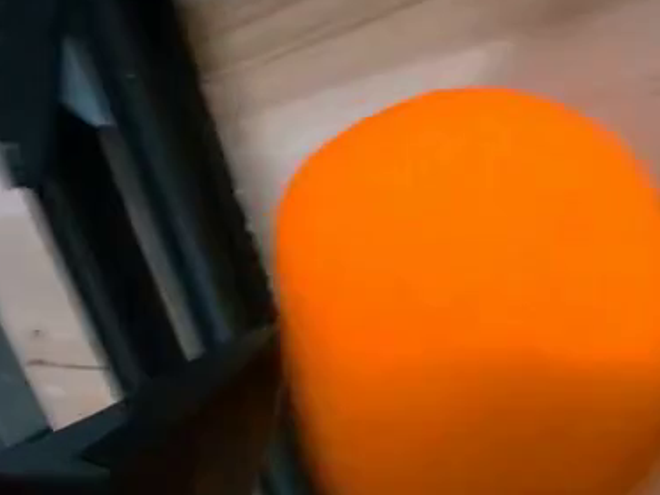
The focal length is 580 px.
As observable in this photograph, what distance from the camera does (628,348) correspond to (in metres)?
0.072

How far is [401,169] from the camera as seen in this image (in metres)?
0.079

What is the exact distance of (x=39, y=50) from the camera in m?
0.166

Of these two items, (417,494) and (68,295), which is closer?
(417,494)

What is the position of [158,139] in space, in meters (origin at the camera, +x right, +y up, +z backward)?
(-0.043, 0.028, -0.158)

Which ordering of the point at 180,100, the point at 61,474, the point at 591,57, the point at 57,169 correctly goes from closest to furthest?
the point at 61,474
the point at 591,57
the point at 180,100
the point at 57,169

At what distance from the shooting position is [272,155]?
0.520 feet

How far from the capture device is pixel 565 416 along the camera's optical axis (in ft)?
0.237

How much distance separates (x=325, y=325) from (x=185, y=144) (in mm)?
94

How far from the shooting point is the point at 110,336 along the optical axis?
0.678 ft

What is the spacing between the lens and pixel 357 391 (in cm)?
8.0

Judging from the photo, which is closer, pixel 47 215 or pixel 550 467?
pixel 550 467

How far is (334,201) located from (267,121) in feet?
0.260

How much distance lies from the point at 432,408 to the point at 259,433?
3.3 cm

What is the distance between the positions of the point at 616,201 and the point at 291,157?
95 millimetres

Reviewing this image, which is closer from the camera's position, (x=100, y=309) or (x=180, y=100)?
(x=180, y=100)

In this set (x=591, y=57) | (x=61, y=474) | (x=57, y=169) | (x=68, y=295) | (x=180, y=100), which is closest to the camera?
(x=61, y=474)

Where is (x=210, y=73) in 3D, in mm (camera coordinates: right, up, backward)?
(-31, 47, -162)

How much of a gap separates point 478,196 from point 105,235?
0.477ft

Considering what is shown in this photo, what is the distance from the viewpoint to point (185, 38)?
0.161 metres

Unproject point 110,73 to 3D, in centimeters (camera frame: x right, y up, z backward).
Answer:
(-5.4, 4.4, -15.7)

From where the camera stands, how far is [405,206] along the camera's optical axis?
0.078 metres

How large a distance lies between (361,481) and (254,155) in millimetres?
103
